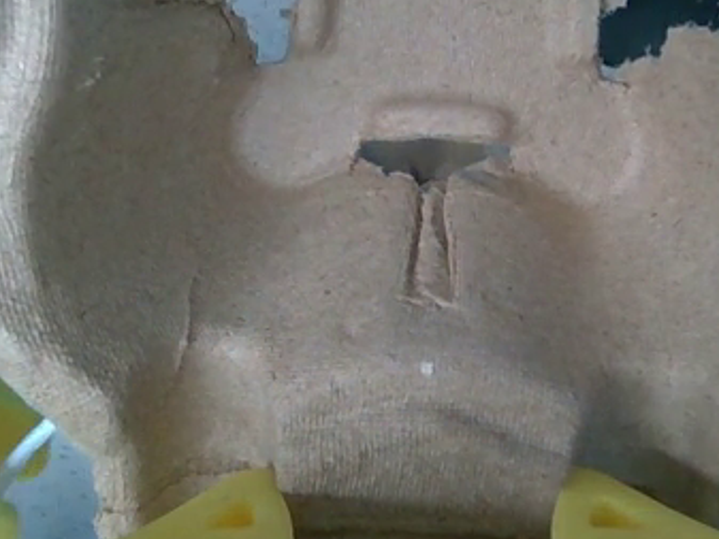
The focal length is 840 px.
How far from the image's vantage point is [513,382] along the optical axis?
85 millimetres

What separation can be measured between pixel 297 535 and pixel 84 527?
44.9cm

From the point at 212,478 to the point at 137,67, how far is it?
47 mm

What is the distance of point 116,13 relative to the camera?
3.38 inches

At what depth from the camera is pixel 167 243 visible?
9.8 centimetres

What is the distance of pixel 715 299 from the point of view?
92mm

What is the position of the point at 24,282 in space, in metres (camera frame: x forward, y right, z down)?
(0.085, -0.033, 0.001)

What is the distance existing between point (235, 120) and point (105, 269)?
2.7cm

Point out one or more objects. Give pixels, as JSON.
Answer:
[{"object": "brown pulp cup carrier", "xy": [453, 120]}]

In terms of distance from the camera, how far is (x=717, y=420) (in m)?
0.09

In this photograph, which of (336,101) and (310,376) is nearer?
(310,376)

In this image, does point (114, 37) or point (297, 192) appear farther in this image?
point (297, 192)

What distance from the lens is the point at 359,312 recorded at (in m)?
0.09

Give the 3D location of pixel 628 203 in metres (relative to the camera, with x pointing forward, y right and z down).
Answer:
(0.106, 0.035, -0.009)

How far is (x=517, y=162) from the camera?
112 mm

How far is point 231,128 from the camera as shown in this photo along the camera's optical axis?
0.11 meters

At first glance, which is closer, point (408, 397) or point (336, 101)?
point (408, 397)
